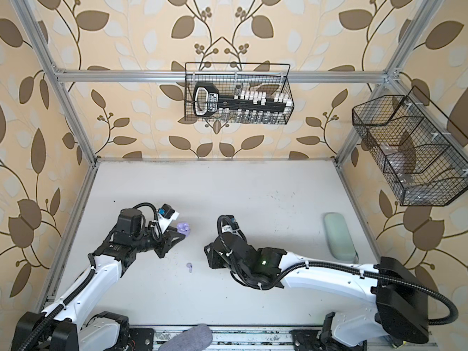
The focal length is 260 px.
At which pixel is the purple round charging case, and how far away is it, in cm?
(183, 227), 82.0 cm
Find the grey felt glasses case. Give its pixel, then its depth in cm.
(196, 339), 72.9 cm
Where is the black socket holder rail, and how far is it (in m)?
(256, 107), 0.840 m
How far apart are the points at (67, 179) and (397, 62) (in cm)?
128.4
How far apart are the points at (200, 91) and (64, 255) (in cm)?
76.4
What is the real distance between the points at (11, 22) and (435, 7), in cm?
123.5
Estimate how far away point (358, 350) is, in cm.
73.6
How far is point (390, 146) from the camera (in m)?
0.837
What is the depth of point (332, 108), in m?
1.049
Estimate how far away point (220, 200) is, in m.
1.092
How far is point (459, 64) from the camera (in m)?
0.692
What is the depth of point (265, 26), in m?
0.821
